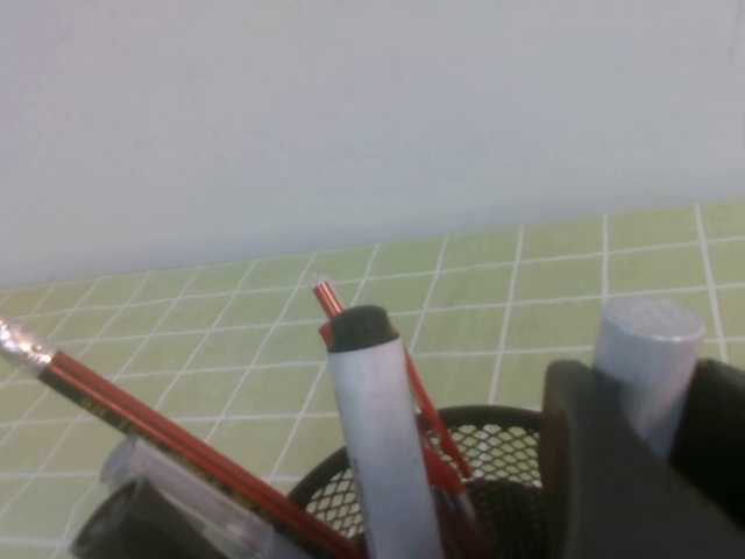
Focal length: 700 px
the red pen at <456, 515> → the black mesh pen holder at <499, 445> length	2.3 cm.
